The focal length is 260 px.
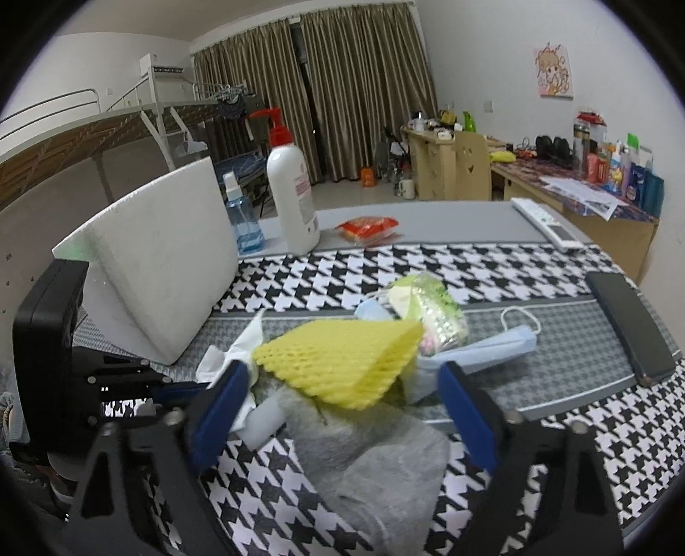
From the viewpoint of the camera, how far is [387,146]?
2842 millimetres

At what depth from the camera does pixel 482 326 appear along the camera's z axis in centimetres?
20.1

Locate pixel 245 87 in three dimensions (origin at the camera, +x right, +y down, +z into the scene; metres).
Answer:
(-1.335, -2.799, 2.604)

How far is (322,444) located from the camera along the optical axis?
12.2 cm

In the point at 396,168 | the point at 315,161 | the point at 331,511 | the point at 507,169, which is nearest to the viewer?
the point at 331,511

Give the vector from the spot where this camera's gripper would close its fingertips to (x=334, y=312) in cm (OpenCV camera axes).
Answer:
(-0.9, -1.7, 11.8)

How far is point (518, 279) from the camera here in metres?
0.24

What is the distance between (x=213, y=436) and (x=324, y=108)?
3.79 metres

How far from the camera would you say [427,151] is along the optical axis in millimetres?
2068

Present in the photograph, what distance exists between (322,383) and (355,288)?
0.16 m

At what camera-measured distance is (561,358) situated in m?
0.15

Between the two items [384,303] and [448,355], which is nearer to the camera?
[448,355]

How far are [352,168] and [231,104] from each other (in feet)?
6.08

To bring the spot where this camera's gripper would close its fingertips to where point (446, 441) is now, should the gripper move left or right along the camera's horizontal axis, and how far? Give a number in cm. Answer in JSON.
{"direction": "right", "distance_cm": 6.0}

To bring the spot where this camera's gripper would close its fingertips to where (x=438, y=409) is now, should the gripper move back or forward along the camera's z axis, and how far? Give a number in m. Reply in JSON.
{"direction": "forward", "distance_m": 0.024}

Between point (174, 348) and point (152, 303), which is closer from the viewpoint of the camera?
point (152, 303)

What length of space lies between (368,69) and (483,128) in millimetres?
1954

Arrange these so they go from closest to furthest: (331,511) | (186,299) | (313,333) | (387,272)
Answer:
(331,511) < (313,333) < (186,299) < (387,272)

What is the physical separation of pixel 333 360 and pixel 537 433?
102 millimetres

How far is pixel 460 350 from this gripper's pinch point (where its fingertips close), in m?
0.07

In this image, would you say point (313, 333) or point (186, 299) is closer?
point (313, 333)

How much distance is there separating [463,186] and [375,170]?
2.45 meters

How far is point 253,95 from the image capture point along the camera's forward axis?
2.67 metres

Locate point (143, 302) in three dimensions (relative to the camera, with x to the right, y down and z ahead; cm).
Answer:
(-17.2, 0.9, 17.9)

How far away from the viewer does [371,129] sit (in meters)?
3.06

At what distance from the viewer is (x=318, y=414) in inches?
5.36

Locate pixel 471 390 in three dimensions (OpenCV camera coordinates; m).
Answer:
(0.047, 0.036, 0.083)
